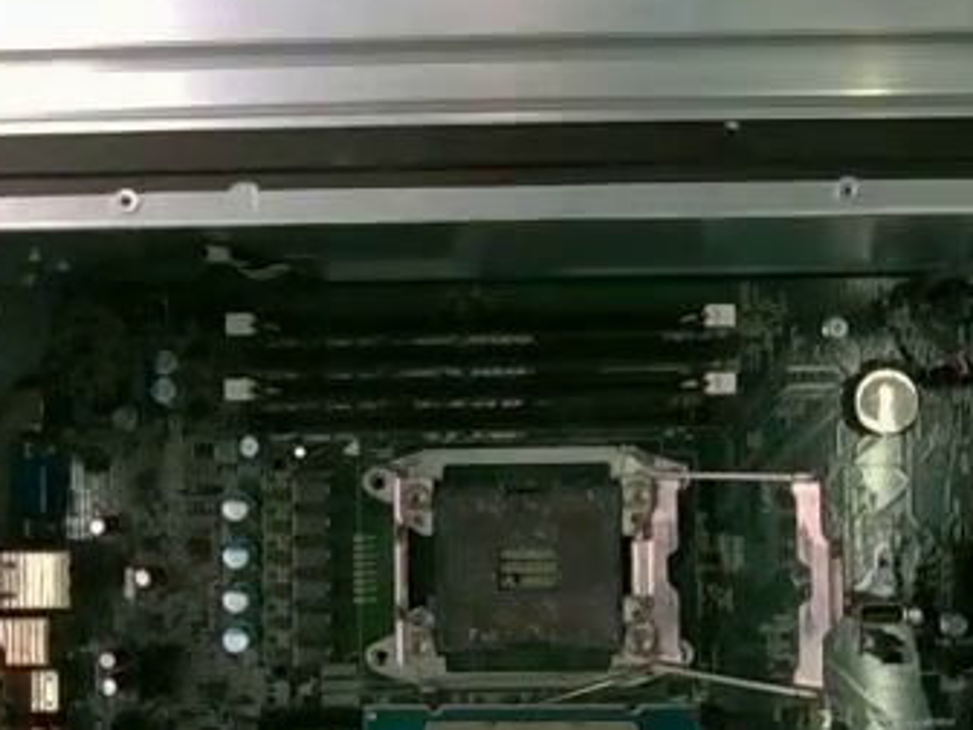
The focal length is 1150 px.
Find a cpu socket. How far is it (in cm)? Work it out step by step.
Pixel: (531, 554)
Endpoints: (393, 568), (668, 563)
Apparent size = √((668 - 393)² + (568 - 563)²) = 275 px
Real size ≈ 8.6 cm
Depth = focal length · real size / apparent size = 1150 · 8.6 / 275 = 36.0 cm
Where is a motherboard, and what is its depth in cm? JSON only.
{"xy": [331, 505], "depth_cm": 36.6}
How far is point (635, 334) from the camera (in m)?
0.36
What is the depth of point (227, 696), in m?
0.37
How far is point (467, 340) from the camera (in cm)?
36.5
